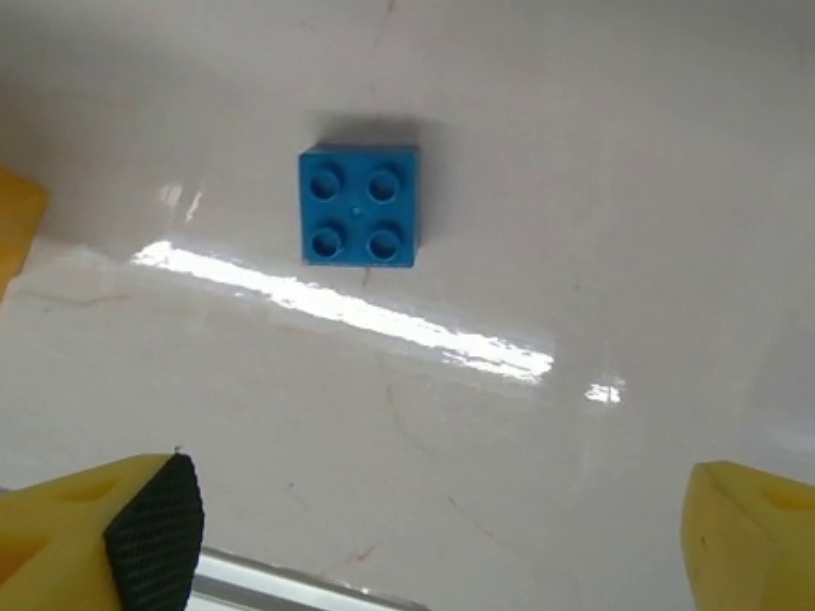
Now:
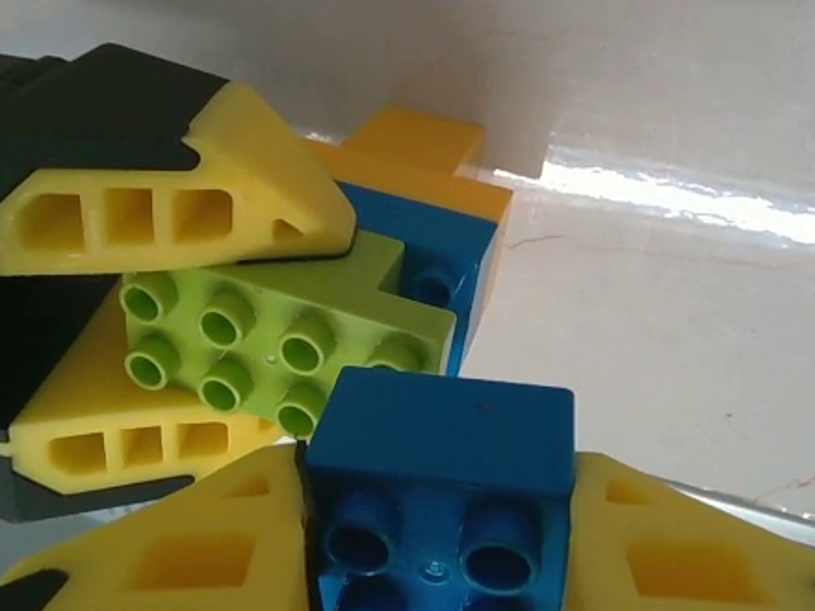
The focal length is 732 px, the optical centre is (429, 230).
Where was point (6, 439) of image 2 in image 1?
out of view
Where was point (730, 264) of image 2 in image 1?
[280, 331]
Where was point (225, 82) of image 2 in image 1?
moved
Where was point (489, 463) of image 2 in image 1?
out of view
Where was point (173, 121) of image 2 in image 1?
moved
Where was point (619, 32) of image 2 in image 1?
[175, 106]
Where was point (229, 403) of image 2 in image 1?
out of view
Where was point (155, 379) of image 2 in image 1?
out of view
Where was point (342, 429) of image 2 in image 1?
out of view
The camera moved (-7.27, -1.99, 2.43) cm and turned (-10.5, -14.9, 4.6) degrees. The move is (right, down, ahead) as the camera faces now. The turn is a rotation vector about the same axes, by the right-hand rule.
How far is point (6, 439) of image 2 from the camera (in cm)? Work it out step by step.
In image 1: out of view, so can't triangulate
Estimated depth ≈ 13.5 cm
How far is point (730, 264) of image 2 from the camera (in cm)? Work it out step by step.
In image 1: (280, 331)
Lens distortion: small
With the camera's turn undone = (280, 331) rotated by (10.5, 14.9, -4.6) degrees = (476, 199)
Parallax in x = 476 - 730 = -254 px
Pixels from centre = 476 - 429 = 47 px
Depth = (focal length · move right - pixels from centre · move ahead) / parallax = (732 · (-7.27) - 47 · 2.43) / (-254) = (-5321.64 - 114.21) / (-254) = -5435.85 / (-254) = 21.4 cm
